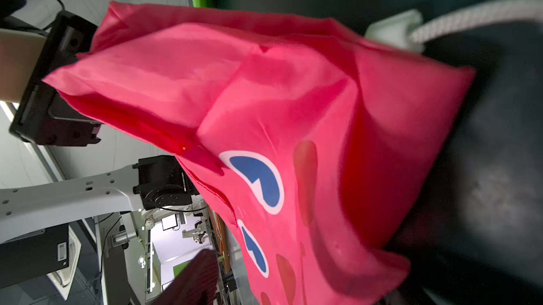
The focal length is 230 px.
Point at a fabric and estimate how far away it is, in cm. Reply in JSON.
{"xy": [301, 118], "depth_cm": 7.6}
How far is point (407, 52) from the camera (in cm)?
6.3
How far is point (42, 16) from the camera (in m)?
0.477
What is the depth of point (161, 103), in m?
0.099
